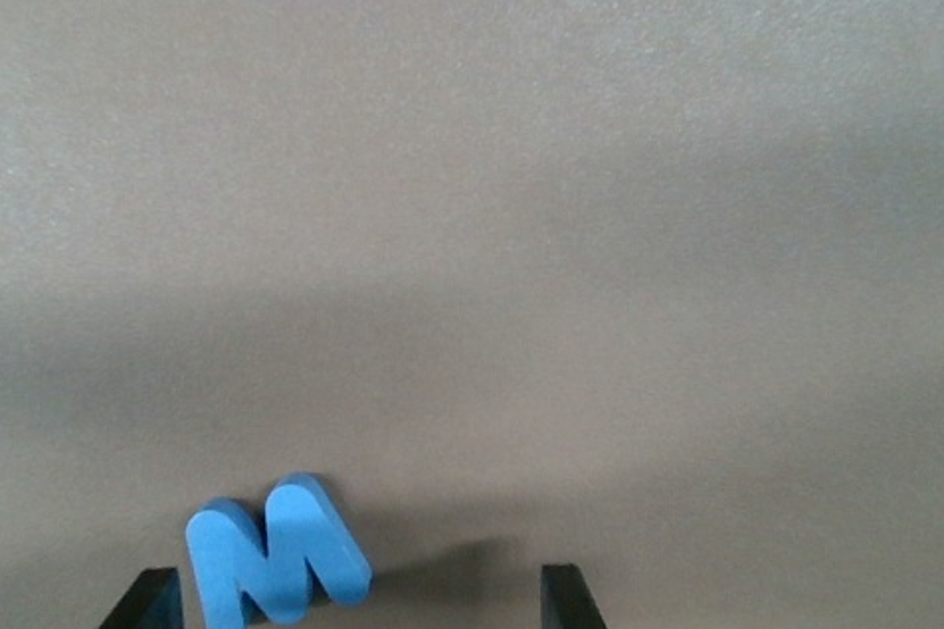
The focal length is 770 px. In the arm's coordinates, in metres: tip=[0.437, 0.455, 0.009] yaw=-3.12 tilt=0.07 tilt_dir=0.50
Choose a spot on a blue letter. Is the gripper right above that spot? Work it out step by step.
Blue letter: at (238, 568)
Going straight down, the gripper lands at: (364, 576)
Error right in the picture ≈ -0.028 m
Error up in the picture ≈ 0.002 m
Picture right, in the arm's axes = (cos(yaw), sin(yaw)) = (cos(-3.12), sin(-3.12)) = (-1.000, -0.022)
Picture up, in the arm's axes = (-sin(yaw), cos(yaw)) = (0.022, -1.000)
Move = error right · picture right + error up · picture up = -0.028 · (-1.000, -0.022) + 0.002 · (0.022, -1.000) = (0.028, -0.001) m
New position = tip + move = (0.437, 0.455) + (0.028, -0.001) = (0.465, 0.454) m
Length of the move = √(0.028² + (-0.001)²) = 0.028 m
Lined up (within 0.02 m)? 0.028 ≥ 0.02, so no
